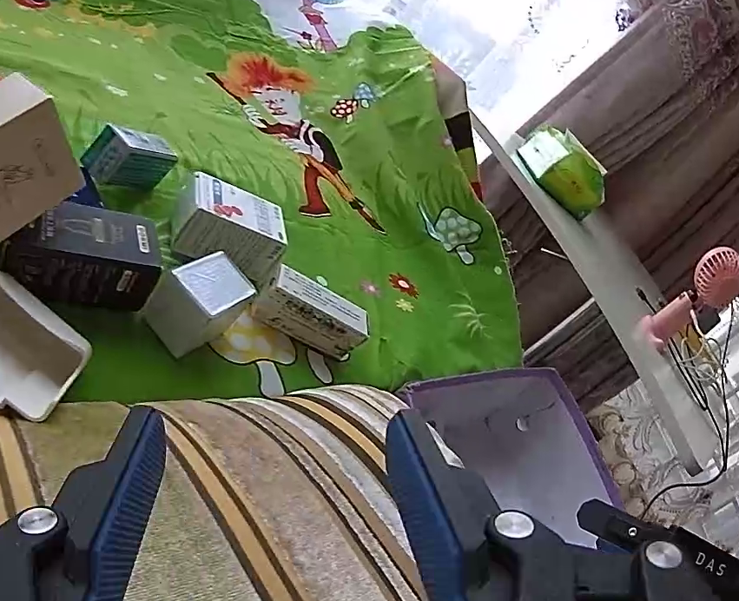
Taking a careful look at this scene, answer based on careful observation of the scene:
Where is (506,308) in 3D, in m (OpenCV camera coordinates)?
(0.157, 0.010, 0.599)

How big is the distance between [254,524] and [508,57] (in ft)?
3.288

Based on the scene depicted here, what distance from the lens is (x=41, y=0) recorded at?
1.317 ft

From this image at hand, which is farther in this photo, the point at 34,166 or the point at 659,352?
the point at 659,352

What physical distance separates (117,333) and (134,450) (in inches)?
7.24

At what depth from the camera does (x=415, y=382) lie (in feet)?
1.309

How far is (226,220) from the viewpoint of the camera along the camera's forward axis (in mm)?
316

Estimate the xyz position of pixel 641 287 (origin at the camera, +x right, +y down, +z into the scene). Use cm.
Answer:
(53.9, -1.9, 96.0)

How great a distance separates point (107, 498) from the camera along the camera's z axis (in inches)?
3.23

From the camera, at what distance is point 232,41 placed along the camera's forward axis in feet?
1.858

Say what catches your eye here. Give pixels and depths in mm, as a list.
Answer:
- silver box [199, 300]: 260 mm
- dark box [90, 254]: 229 mm
- green cartoon cloth [126, 43]: 455 mm
- pink fan [715, 276]: 662 mm
- white tray [3, 342]: 189 mm

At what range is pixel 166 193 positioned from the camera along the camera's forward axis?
0.356 metres

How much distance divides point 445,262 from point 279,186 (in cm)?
18.9

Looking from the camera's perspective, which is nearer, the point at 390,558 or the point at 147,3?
the point at 390,558

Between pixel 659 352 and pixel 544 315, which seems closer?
pixel 659 352

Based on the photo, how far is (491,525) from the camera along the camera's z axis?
0.080 meters

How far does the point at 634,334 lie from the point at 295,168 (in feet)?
1.588

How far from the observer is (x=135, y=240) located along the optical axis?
0.839ft
